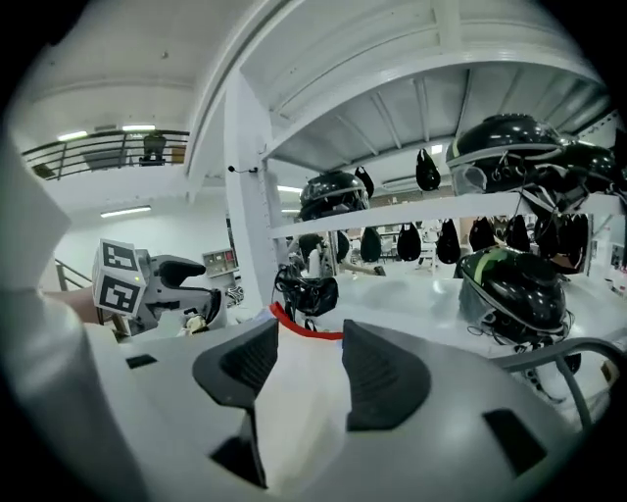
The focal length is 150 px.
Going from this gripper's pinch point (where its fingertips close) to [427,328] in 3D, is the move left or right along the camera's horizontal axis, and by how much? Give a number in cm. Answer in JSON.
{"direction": "right", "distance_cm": 41.4}

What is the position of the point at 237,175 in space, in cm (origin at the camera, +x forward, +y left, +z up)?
(68.8, 40.5, 38.3)

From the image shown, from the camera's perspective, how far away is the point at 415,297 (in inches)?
25.18

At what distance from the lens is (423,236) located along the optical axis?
333.9cm

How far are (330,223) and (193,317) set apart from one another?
1183mm

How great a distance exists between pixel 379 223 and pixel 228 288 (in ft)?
13.817

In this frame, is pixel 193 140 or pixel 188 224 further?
pixel 188 224

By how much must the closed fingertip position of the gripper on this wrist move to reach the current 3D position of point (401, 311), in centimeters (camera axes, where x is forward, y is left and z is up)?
(46.1, -38.9, -22.4)

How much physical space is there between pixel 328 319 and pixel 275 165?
87.9 cm

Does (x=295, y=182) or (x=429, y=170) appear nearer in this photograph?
(x=429, y=170)

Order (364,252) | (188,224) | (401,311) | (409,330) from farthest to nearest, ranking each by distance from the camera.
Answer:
(188,224) > (364,252) > (401,311) > (409,330)

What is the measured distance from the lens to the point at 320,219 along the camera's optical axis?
1.754 ft

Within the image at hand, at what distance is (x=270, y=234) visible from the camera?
0.746 m

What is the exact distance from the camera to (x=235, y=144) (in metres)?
0.662

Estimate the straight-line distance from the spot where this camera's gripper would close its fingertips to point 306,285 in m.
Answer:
0.517

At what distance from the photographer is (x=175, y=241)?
9.323ft

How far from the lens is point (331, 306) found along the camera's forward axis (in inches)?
26.81

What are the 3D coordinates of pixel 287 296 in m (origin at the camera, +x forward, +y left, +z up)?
(0.697, 0.130, -0.236)

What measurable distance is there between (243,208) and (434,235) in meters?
4.223

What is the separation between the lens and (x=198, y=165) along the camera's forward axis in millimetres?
1634

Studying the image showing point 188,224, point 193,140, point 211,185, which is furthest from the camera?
point 188,224

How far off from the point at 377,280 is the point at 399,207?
2.395ft

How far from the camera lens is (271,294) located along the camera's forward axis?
30.90 inches

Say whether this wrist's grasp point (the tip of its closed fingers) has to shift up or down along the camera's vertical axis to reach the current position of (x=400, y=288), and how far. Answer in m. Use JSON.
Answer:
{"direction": "down", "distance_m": 0.182}

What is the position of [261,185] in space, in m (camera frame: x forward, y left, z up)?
(0.742, 0.288, 0.339)

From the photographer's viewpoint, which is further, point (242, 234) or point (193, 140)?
point (193, 140)

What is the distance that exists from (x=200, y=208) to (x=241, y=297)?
258.4 centimetres
